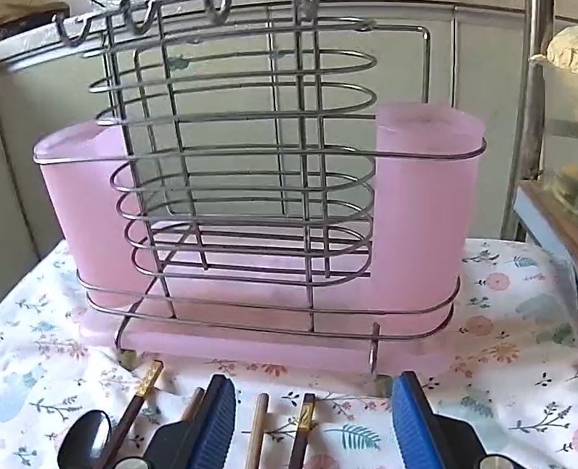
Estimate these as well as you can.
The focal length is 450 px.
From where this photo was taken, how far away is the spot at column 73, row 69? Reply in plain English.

The depth is 94.5 cm.

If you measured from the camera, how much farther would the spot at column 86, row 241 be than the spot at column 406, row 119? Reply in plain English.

6.5 cm, approximately.

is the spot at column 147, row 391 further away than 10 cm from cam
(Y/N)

Y.

